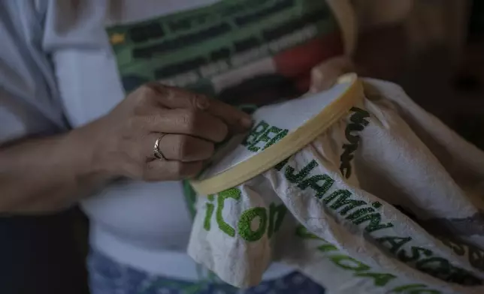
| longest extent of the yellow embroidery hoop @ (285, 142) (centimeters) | 19 |
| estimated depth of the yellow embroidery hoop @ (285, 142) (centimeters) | 86 |
